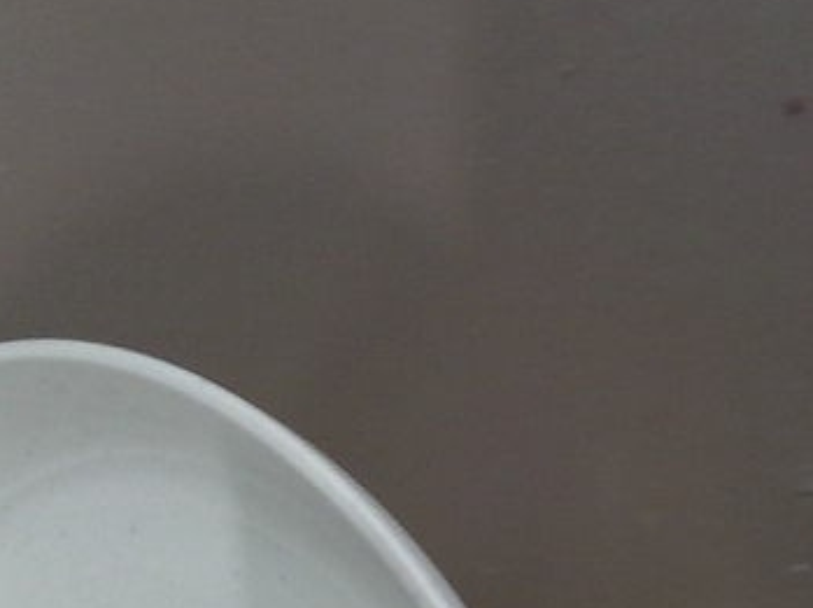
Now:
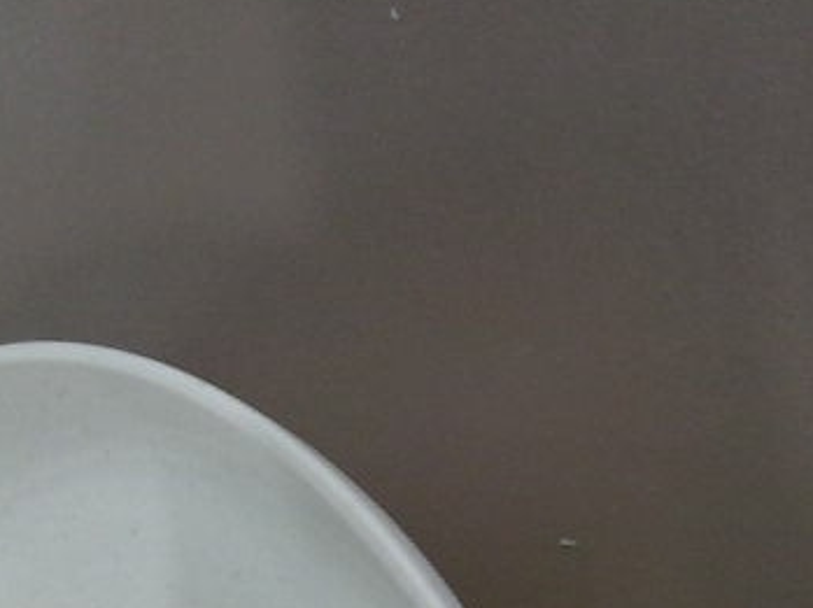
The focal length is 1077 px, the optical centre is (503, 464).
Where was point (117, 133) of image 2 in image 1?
out of view
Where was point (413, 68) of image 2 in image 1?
out of view
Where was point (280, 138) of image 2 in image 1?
out of view
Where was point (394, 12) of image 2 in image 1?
out of view
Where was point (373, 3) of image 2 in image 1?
out of view
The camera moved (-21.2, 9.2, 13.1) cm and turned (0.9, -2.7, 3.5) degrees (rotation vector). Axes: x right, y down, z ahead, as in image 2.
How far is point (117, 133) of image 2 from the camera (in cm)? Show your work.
In image 1: out of view, so can't triangulate
Estimated depth ≈ 22.8 cm
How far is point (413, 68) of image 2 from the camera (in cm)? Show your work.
In image 1: out of view, so can't triangulate
Estimated depth ≈ 20.3 cm
